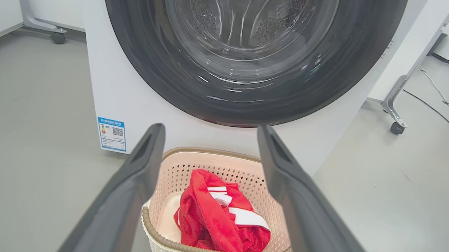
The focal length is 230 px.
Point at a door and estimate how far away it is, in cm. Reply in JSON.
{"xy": [134, 21], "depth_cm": 41.0}
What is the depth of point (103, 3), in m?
0.409
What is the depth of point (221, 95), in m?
0.468
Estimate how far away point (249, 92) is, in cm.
46.4
